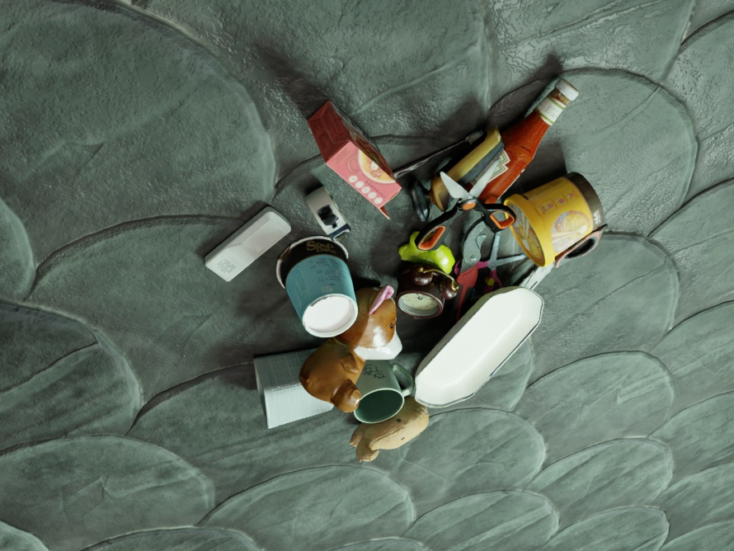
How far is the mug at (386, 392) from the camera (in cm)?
125.6
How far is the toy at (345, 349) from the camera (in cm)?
113.5
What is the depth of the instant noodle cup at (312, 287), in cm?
108.4
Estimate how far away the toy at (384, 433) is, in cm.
129.3
